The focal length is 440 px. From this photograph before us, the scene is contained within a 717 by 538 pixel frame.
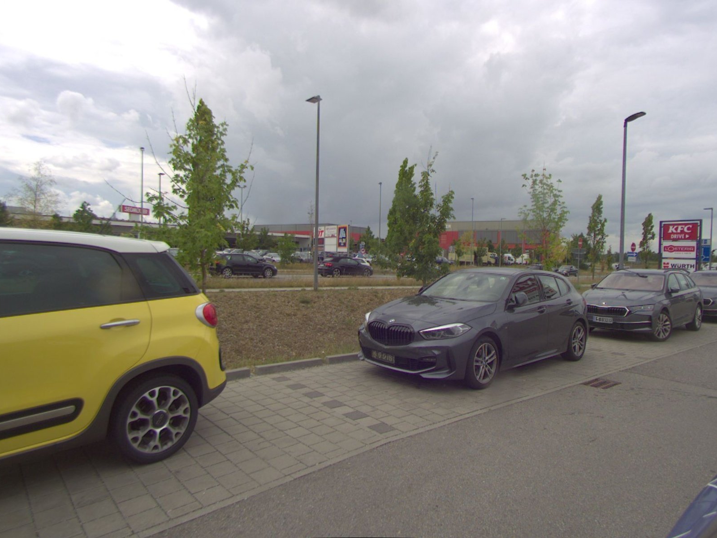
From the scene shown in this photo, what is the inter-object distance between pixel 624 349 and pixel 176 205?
28.5 ft

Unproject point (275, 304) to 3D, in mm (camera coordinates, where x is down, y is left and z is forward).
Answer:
(1125, 2709, 14622)

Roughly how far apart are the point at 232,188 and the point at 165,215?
5.20ft

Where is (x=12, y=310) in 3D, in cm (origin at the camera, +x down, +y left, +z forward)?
(25, 210, 273)

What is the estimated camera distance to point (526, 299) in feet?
19.5

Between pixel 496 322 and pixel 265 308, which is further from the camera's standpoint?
pixel 265 308

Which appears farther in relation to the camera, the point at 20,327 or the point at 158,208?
the point at 158,208

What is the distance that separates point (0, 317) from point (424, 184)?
12413 mm

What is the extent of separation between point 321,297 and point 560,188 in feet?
35.7

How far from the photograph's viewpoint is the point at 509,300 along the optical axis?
5786 millimetres

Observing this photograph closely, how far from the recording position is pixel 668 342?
8.81 metres

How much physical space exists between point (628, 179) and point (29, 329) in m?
15.2

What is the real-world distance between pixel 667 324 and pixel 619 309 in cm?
98

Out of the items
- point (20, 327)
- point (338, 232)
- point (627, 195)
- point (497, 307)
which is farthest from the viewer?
point (338, 232)

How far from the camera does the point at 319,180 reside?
16875 millimetres

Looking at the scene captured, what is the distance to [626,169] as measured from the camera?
532 inches

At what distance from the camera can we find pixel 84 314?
299 cm

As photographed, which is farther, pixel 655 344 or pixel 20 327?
pixel 655 344

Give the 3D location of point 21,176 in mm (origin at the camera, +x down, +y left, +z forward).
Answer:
(-6301, 23795, 31724)

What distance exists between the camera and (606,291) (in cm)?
956

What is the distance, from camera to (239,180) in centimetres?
989

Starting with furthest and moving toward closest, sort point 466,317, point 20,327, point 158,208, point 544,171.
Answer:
point 544,171 → point 158,208 → point 466,317 → point 20,327

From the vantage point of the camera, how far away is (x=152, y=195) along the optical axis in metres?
8.05
